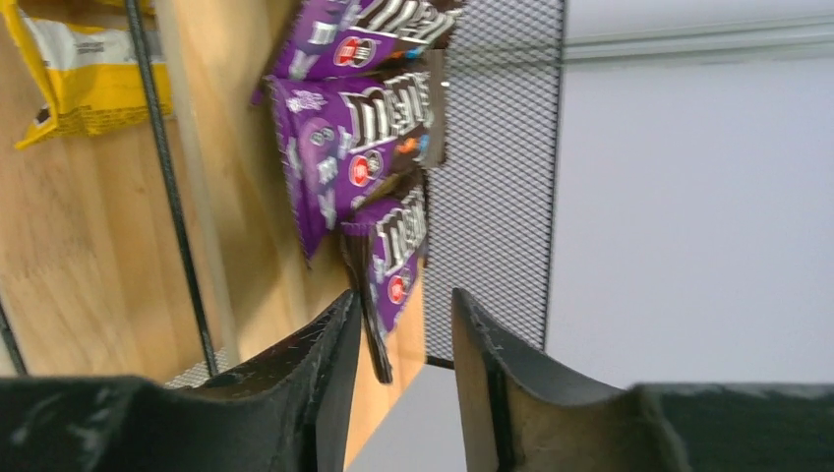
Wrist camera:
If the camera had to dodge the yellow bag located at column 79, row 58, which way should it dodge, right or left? right
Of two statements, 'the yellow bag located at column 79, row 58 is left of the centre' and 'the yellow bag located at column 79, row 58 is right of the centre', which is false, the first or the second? the second
